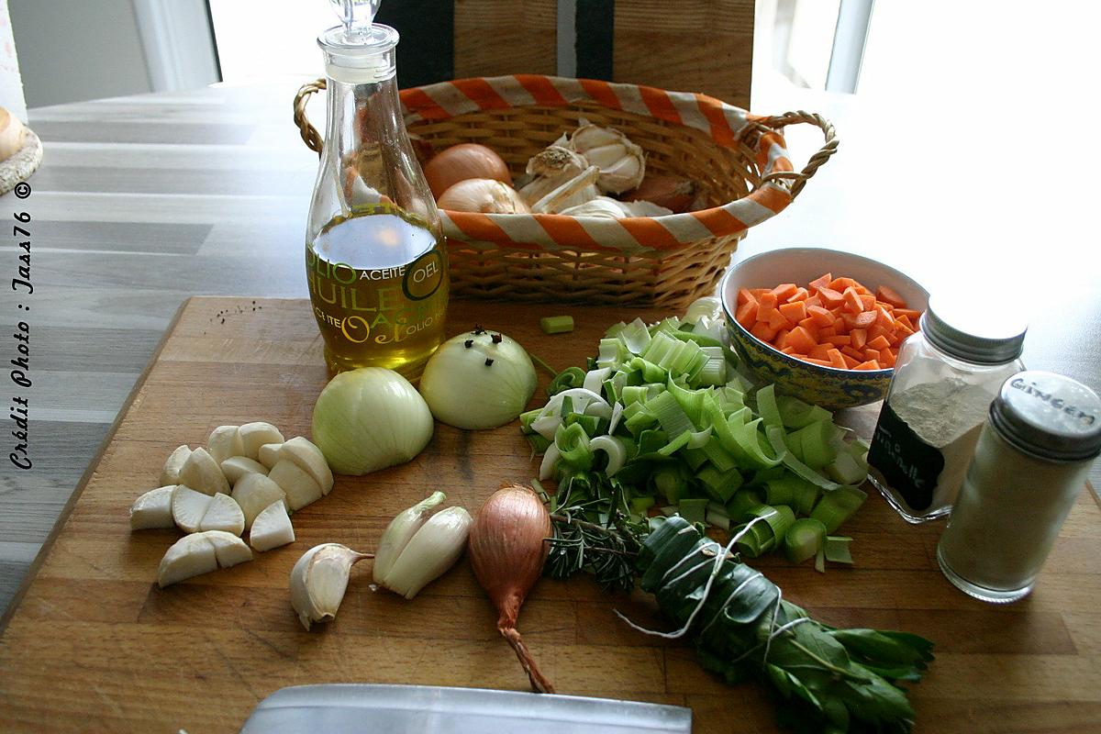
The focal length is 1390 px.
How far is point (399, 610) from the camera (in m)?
0.648
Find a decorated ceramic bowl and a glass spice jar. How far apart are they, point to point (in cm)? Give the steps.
Decorated ceramic bowl: at (796, 369), depth ≈ 71.7 cm
Glass spice jar: at (940, 405), depth ≈ 66.0 cm
Gap across the image ≈ 6.1 cm
Depth gap = 71.7 - 66.0 = 5.7 cm
Straight-line distance = sqrt(gap across the image^2 + depth gap^2) = sqrt(6.1^2 + 5.7^2) = 8.3 cm
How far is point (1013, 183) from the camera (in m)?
1.050
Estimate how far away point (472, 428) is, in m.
0.741
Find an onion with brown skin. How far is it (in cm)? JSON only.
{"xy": [512, 561], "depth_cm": 64.3}
